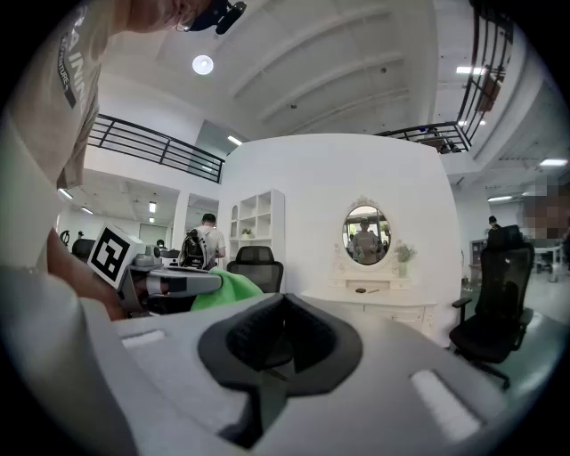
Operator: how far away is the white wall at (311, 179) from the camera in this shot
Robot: ~5 ft
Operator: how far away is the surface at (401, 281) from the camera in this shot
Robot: ~3 ft
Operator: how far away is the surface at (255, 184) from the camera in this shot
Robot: ~8 ft
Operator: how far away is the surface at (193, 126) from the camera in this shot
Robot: ~9 ft
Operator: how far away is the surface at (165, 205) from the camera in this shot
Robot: ~10 ft
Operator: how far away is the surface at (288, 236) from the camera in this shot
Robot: ~6 ft
